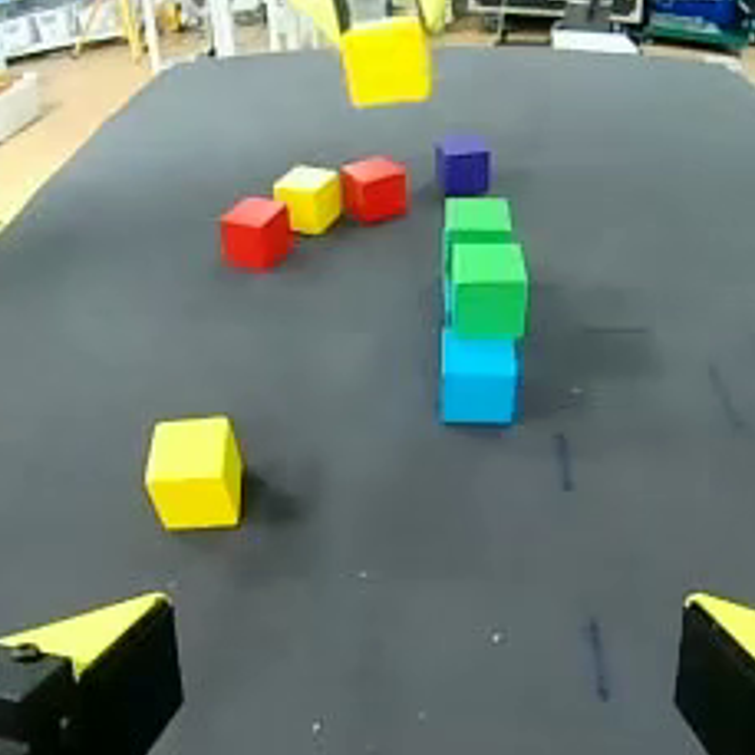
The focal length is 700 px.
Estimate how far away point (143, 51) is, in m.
3.693
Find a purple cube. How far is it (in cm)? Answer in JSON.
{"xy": [466, 156], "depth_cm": 44.3}
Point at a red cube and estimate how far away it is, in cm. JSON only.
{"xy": [258, 222], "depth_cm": 37.3}
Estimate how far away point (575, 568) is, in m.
0.242
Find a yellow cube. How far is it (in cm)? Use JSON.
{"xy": [192, 459], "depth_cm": 24.0}
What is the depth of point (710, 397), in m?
0.311
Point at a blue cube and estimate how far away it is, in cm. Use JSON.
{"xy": [479, 370], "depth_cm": 28.2}
